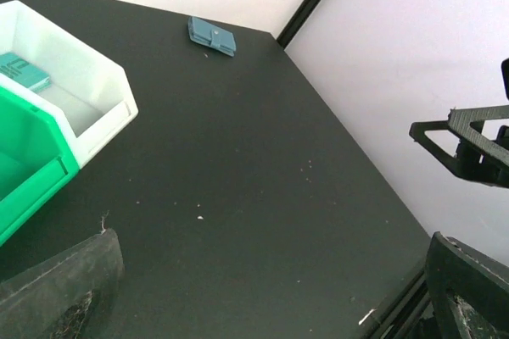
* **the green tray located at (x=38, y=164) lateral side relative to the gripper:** left
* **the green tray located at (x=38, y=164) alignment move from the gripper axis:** left 23.9 cm and down 9.6 cm
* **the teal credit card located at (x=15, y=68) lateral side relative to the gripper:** left
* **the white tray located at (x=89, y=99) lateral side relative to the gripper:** left
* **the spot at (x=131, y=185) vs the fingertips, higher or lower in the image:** higher
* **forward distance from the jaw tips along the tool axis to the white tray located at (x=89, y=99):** 33.4 cm
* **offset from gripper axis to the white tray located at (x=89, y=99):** left 24.3 cm and down 6.9 cm
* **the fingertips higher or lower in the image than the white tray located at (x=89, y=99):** lower
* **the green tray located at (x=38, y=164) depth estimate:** 33.2 cm
